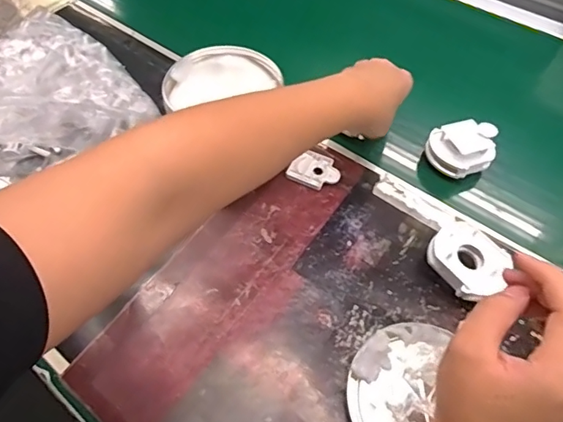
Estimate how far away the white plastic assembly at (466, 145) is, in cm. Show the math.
Endpoints: (424, 149), (496, 149)
Physical span ≈ 8.3 cm
Span in the image = 496 - 424 = 72 px
Focal length ≈ 470 px
Distance = focal length * physical span / span in the image = 470 * 8.3 / 72 = 54.2 cm
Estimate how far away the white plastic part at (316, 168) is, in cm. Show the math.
Endpoints: (292, 161), (339, 180)
Physical span ≈ 5.9 cm
Span in the image = sqrt((339 - 292)^2 + (180 - 161)^2) = 51 px
Distance = focal length * physical span / span in the image = 470 * 5.9 / 51 = 54.4 cm
